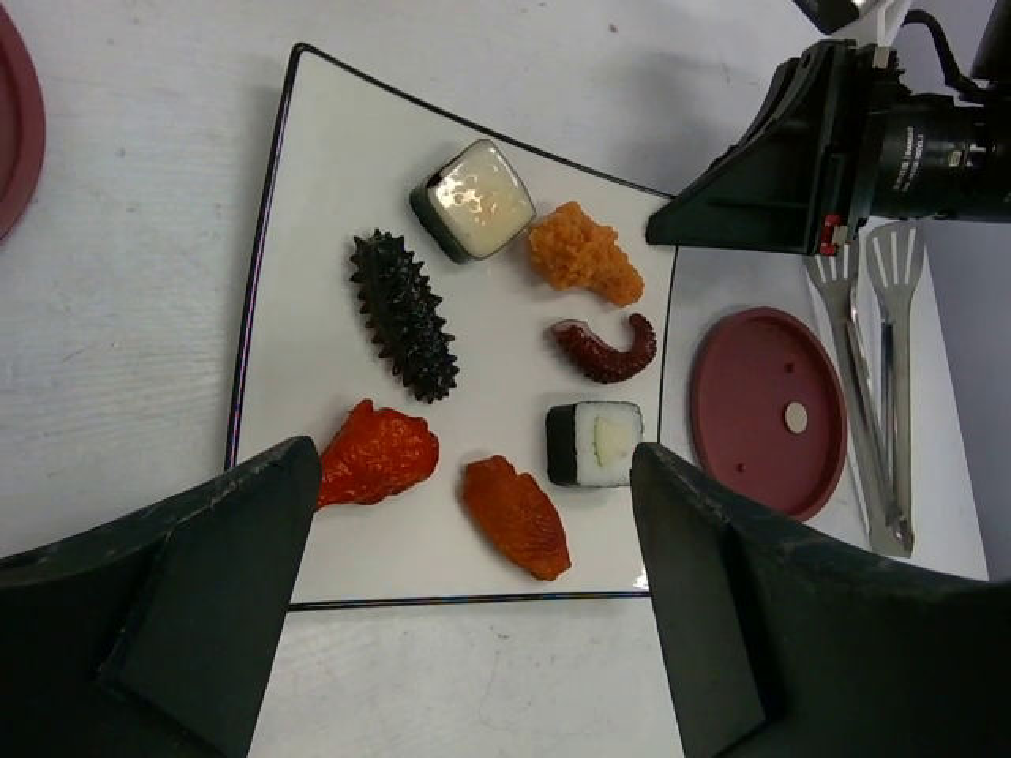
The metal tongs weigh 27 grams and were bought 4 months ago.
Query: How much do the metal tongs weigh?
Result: 27 grams.
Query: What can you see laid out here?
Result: A white board with two sushi rolls, a spiky black sea cucumber, a curled tentacle and three orange or red meat-like pieces, plus dark red plates, metal tongs and black gripper parts.
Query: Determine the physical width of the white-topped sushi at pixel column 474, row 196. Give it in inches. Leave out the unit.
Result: 1.8
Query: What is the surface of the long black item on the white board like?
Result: Covered in small pointed spikes.
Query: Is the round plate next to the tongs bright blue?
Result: No, it's dark red.
